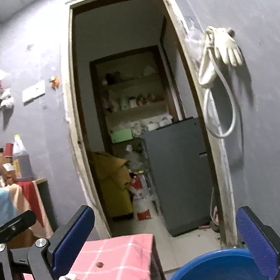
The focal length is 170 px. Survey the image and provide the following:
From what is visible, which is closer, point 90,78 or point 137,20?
point 137,20

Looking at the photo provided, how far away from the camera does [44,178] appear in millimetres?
799

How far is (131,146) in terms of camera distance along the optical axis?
1827 millimetres

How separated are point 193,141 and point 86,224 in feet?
3.858

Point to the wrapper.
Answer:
(66, 278)

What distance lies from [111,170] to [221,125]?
124.5 cm

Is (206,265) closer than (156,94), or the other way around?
(206,265)

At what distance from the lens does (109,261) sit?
1.151 ft

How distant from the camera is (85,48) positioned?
74.79 inches

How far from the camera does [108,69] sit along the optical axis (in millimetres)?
2188

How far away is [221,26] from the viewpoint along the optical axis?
0.627 meters

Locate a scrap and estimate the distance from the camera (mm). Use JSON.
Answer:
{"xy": [100, 263], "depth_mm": 339}

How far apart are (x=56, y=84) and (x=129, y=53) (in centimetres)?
159.0

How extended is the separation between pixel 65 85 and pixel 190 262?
38.76 inches

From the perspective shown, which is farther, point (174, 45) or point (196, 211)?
point (174, 45)

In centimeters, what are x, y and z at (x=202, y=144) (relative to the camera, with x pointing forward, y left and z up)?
(119.6, -46.2, -2.6)

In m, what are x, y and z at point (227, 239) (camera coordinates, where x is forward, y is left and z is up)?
(0.806, -0.529, -0.607)

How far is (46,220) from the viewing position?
2.166 ft

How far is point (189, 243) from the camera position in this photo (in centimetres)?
102.5
